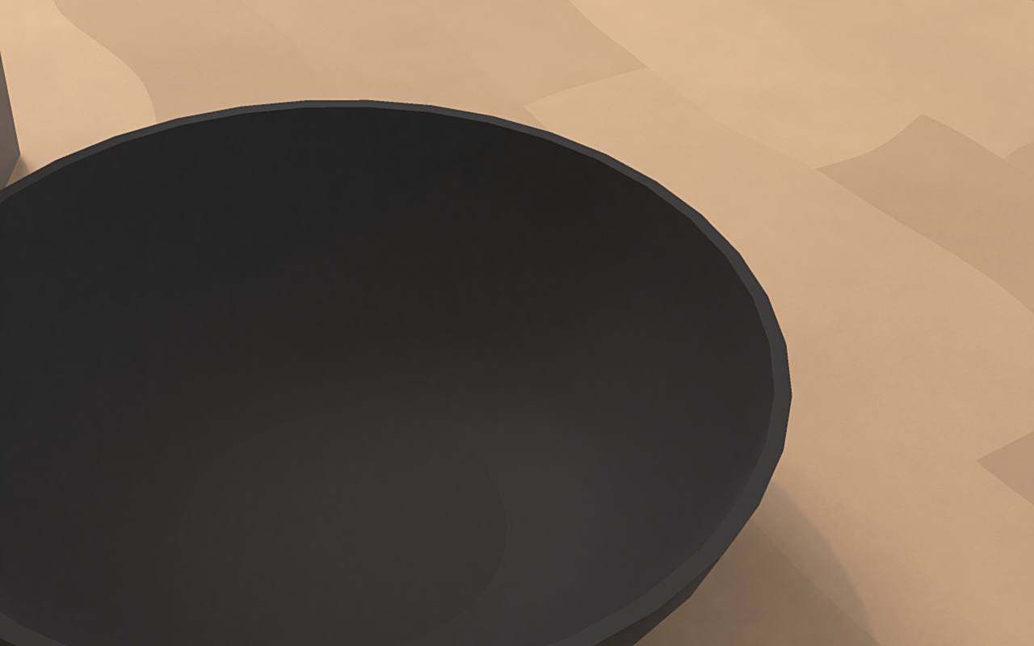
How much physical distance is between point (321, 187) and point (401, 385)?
47 mm

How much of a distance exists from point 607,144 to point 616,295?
0.375 feet

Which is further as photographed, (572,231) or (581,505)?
(572,231)

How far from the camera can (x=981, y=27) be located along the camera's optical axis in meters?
0.471

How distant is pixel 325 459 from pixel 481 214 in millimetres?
64

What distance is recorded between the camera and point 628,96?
0.424 metres

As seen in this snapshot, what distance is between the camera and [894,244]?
372 millimetres

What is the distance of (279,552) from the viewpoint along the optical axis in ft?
0.899

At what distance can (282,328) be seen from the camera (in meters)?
0.313

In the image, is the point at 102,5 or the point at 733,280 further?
the point at 102,5

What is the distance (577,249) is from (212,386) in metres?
0.083

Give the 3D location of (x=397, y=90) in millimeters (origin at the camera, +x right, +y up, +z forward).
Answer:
(-35, 68, 420)

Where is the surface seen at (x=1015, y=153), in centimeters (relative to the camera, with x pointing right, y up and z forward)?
(14.3, 4.9, 41.0)

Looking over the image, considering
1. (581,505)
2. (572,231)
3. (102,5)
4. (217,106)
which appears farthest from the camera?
(102,5)

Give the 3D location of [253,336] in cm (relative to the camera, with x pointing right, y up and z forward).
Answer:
(-5.7, -0.3, 31.0)

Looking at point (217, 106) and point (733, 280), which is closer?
point (733, 280)

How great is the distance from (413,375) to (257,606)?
69 mm

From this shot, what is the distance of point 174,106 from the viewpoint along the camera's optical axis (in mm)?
407

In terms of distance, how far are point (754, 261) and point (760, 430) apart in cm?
12.8

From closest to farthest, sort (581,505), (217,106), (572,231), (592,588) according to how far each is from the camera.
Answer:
(592,588)
(581,505)
(572,231)
(217,106)

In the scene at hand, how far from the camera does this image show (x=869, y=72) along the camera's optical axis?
0.444 metres

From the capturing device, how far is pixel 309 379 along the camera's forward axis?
0.311 meters

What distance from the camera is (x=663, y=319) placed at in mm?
287
